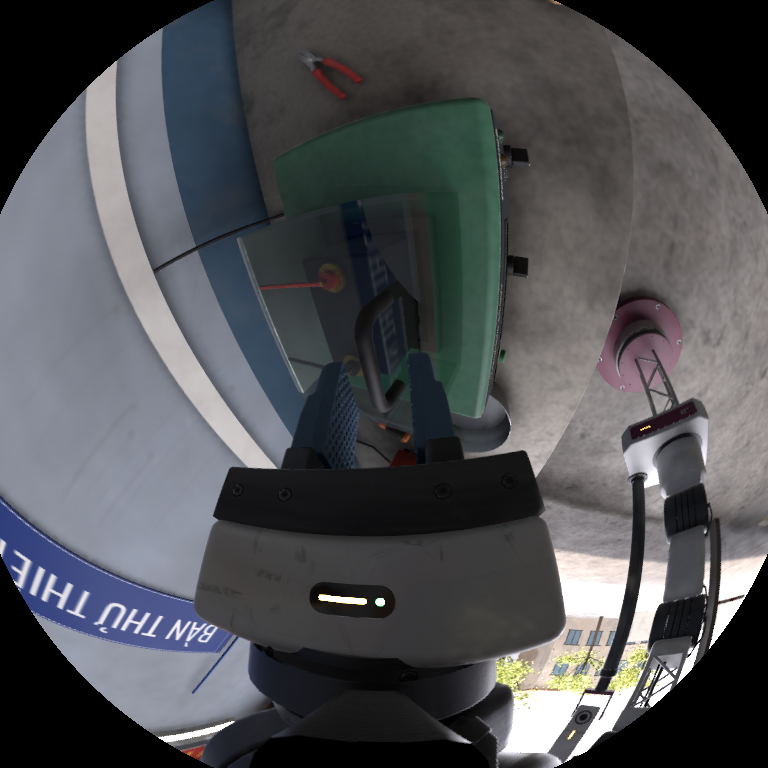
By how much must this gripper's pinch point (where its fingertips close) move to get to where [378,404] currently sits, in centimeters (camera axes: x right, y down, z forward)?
(-0.2, 1.2, 2.9)

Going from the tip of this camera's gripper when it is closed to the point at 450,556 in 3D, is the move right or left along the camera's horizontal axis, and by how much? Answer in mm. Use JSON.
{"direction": "right", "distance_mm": 16}

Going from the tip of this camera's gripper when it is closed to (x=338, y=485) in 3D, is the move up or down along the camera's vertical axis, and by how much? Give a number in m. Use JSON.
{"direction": "down", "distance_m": 0.026}

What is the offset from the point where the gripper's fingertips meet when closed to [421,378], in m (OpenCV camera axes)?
(0.017, -0.003, -0.030)

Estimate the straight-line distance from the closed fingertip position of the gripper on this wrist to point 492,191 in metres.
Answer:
0.185

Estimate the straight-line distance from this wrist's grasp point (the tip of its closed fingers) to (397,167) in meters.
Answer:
0.201

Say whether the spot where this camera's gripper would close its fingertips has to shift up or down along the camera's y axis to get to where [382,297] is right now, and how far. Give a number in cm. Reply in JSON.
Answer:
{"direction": "up", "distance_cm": 5.0}

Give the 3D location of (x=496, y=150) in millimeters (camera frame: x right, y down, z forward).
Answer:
(93, -193, 130)

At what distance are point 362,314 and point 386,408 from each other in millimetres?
67

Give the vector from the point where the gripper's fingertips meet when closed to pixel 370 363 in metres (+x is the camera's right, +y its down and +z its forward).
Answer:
(-0.006, -0.012, 0.008)

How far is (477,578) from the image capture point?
4.0 centimetres

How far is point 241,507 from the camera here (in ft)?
0.198

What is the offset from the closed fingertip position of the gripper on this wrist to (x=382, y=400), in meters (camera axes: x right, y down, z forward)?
(0.001, 0.009, 0.029)

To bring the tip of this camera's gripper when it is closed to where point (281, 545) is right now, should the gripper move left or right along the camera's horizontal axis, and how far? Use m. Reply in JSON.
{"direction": "left", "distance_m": 0.024}

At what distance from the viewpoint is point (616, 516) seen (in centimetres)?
160.7

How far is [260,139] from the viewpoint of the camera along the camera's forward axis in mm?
316

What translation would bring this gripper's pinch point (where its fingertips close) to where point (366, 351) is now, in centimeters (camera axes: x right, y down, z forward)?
(-0.8, -1.8, 0.3)

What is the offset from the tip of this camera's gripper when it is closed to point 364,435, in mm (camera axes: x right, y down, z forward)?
(-70, 188, 782)
